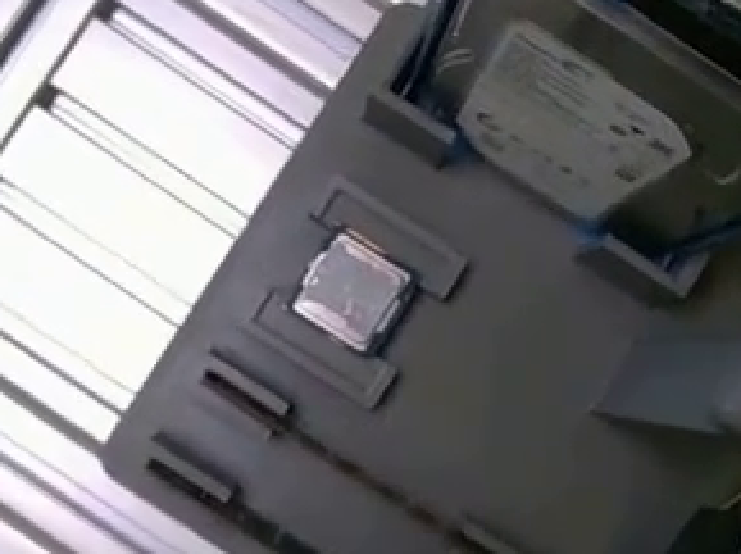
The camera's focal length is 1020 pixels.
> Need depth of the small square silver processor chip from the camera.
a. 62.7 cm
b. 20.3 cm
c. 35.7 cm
c
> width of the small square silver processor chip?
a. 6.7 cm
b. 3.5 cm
b
